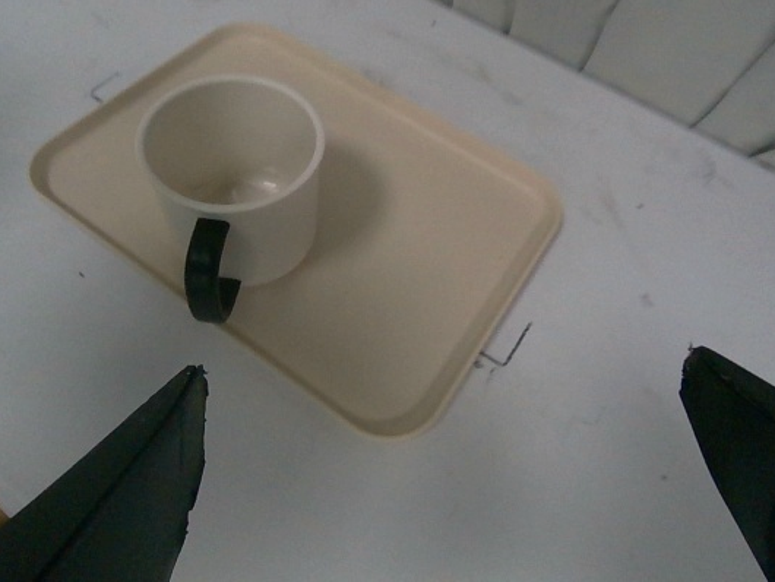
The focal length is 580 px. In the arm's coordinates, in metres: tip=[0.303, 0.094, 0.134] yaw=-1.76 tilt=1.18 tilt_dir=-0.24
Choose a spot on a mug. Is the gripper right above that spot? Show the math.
Mug: pixel (230, 146)
Spot straight below the gripper: (333, 566)
Offset right in the image ≈ -0.078 m
Offset up in the image ≈ 0.222 m
Image right, in the arm's axes = (cos(yaw), sin(yaw)) = (cos(-1.76), sin(-1.76)) = (-0.188, -0.982)
Image up, in the arm's axes = (-sin(yaw), cos(yaw)) = (0.982, -0.188)
Move = offset right * image right + offset up * image up = -0.078 * (-0.188, -0.982) + 0.222 * (0.982, -0.188) = (0.233, 0.035) m
Goal = tip + move = (0.303, 0.094) + (0.233, 0.035) = (0.536, 0.129) m
Distance to move = sqrt(0.233^2 + 0.035^2) = 0.236 m
Lined up (within 0.02 m)? 0.236 >= 0.02, so no
